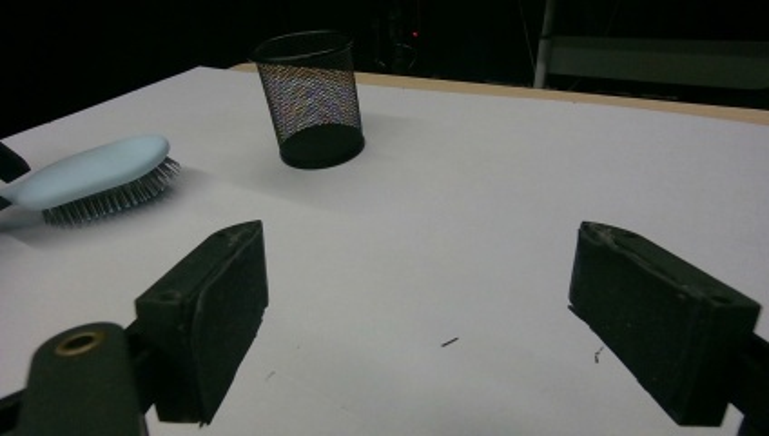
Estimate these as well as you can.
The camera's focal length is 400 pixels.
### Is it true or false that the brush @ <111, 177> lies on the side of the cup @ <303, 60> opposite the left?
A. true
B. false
B

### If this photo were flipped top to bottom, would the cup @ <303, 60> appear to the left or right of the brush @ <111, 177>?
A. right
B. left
A

